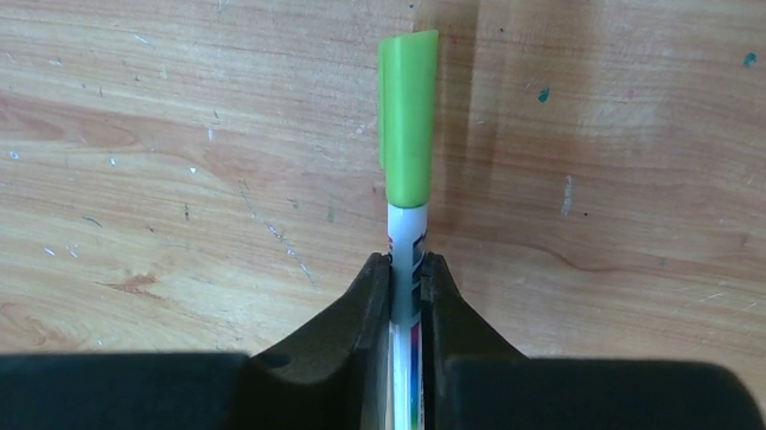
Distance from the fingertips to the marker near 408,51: 65 millimeters.
